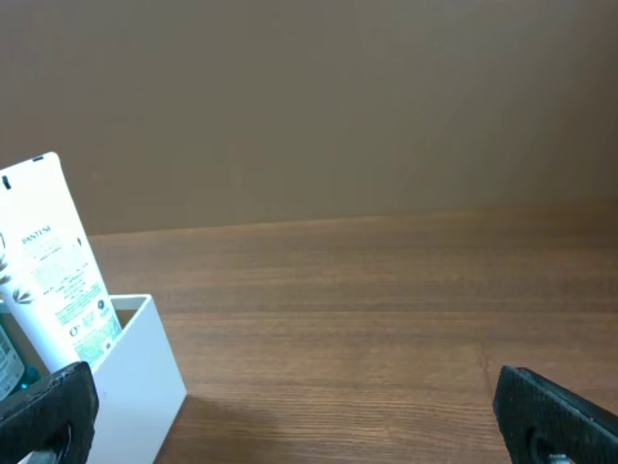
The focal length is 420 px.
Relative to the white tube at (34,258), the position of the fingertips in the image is lower.
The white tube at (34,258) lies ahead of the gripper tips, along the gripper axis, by 14cm.
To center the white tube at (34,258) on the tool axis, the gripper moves 16cm to the left and 5cm down.
